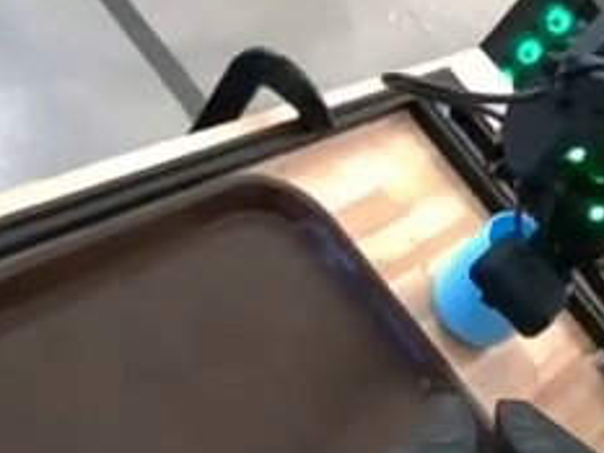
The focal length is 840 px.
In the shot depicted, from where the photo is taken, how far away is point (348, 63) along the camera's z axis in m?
2.332

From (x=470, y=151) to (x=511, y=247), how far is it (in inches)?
12.33

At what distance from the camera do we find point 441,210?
78.7 centimetres

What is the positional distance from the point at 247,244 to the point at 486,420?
563 mm

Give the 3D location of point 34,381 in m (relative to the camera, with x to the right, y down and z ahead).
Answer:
(-0.157, 0.094, 0.519)

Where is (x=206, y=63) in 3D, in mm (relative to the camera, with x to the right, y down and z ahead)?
(-217, -381, 2072)

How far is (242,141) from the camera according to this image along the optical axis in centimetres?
69.9

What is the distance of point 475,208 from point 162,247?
334 millimetres

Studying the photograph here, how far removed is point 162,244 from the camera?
616 millimetres

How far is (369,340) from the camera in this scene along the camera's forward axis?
2.138ft

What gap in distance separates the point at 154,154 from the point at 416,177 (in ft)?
0.857

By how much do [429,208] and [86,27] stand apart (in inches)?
54.15

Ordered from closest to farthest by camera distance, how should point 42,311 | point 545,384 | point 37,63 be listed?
point 42,311 < point 545,384 < point 37,63

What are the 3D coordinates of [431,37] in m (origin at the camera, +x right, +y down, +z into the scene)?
(0.404, -0.576, 2.597)

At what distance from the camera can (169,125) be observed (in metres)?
1.906

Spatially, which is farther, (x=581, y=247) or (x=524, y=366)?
(x=524, y=366)

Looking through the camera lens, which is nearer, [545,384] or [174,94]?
[545,384]

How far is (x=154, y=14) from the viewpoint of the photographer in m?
2.083

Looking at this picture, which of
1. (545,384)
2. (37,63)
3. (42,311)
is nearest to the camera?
(42,311)

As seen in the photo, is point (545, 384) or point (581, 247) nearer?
point (581, 247)

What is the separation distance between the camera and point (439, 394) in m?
0.649

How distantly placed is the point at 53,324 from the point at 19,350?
2.8 centimetres

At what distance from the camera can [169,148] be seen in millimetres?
664
